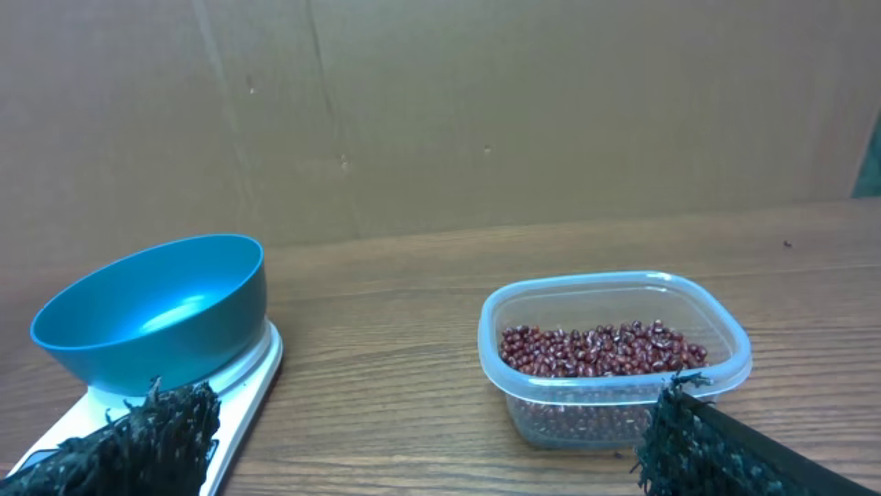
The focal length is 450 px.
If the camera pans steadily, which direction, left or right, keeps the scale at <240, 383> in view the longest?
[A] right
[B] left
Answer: B
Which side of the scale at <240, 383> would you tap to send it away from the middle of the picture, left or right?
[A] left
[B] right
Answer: B
